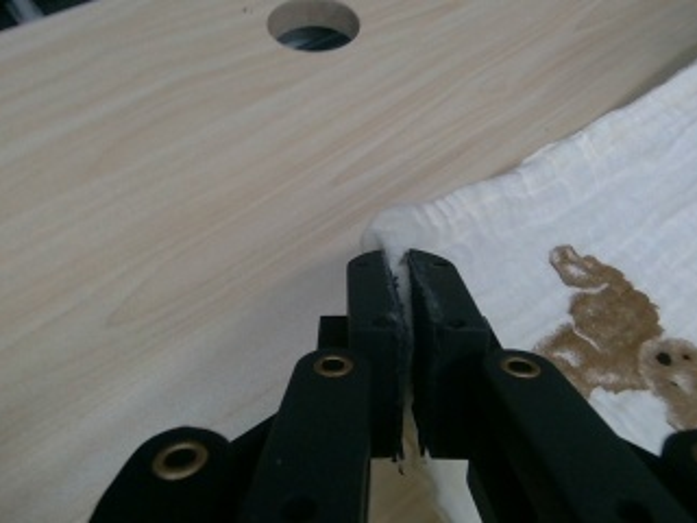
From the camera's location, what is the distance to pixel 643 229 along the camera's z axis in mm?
189

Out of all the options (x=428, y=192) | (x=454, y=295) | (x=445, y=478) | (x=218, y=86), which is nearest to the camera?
(x=454, y=295)

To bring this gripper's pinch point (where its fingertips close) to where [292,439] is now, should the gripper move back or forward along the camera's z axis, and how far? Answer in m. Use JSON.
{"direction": "back", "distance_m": 0.054}

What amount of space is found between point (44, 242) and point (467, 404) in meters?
0.168

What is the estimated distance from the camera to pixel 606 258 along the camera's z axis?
18.2 cm

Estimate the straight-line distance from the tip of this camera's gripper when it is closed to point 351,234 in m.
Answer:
0.074

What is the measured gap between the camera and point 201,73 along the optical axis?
0.744 feet

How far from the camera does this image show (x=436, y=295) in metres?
0.089

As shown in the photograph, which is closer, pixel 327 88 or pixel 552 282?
pixel 552 282

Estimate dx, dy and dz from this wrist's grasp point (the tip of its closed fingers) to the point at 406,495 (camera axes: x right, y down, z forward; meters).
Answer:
(0.004, 0.056, 0.012)

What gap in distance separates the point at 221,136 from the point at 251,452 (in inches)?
6.66

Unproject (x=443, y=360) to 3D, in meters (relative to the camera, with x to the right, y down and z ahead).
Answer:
(0.016, 0.016, 0.078)

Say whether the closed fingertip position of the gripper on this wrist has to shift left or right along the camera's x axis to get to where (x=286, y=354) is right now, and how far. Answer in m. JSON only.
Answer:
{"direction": "left", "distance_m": 0.033}

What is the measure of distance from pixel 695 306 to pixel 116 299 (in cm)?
21.1

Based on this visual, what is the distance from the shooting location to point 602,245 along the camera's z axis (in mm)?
185

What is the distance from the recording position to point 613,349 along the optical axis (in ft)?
0.533

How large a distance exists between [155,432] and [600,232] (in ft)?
0.584

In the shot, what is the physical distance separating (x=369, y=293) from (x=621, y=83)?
22.0cm

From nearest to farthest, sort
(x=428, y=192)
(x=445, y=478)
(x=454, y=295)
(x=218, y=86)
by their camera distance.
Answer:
(x=454, y=295), (x=445, y=478), (x=428, y=192), (x=218, y=86)

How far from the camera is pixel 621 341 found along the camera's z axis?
164 millimetres

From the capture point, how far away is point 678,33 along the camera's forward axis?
0.262 m

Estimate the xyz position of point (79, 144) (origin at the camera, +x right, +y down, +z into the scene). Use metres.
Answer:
(-0.115, -0.050, 0.201)

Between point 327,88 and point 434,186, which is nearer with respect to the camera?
point 434,186

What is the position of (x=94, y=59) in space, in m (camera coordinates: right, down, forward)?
(-0.123, -0.098, 0.228)

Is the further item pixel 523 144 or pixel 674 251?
pixel 523 144

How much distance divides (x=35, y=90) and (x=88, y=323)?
4.96 inches

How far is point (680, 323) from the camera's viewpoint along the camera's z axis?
0.169 meters
